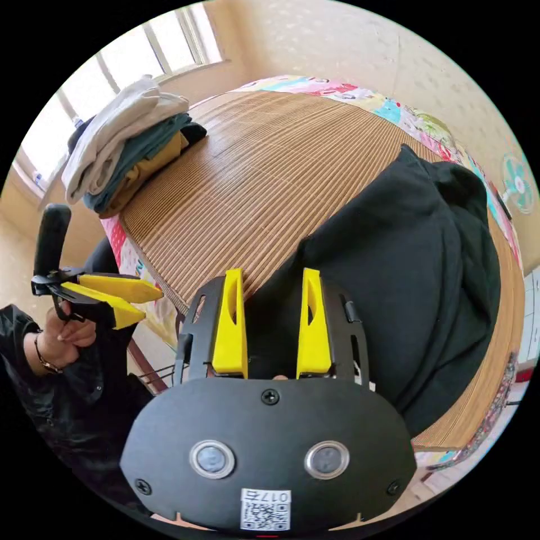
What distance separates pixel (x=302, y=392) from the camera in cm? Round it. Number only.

4

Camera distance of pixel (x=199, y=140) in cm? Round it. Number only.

27

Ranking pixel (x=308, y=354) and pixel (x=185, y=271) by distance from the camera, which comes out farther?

pixel (x=185, y=271)

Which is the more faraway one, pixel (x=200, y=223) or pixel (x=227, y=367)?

pixel (x=200, y=223)

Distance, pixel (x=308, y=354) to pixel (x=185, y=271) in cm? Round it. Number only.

15

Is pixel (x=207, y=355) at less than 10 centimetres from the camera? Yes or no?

Yes.

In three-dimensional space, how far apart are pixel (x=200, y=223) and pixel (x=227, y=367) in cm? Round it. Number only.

17

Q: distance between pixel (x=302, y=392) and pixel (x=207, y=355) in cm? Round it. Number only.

4

